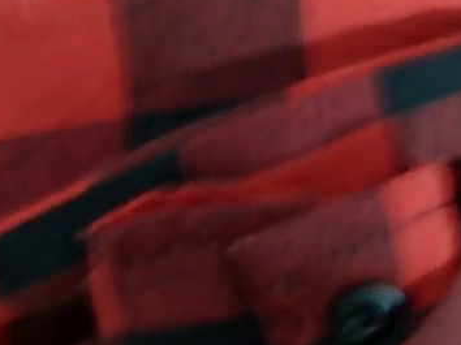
Input: In image coordinates, is the plaid garment located at (139,80) located right or left of the black button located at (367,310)?
Output: Left
Input: Which way, up or down in the image, would the plaid garment located at (139,80) have to slide to end up at the black button?
Output: Down
Input: Does the black button come in wider than 1 inch?
Output: No
